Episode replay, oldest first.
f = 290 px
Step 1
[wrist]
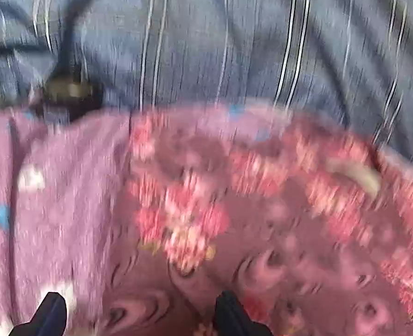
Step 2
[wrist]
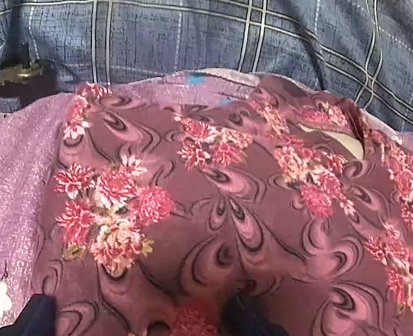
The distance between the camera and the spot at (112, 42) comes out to 25.8 cm.
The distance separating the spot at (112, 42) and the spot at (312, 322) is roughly 29.2 cm.
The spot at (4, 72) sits 24.4 cm from the camera.
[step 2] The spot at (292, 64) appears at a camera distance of 27.1 cm.
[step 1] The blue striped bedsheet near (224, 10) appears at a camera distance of 26.9 cm.
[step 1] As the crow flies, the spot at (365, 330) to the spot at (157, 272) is 13.7 cm.
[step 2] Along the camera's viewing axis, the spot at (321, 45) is 26.3 cm out.
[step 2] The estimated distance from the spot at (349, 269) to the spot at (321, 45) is 21.3 cm.
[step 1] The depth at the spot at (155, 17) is 27.7 cm.
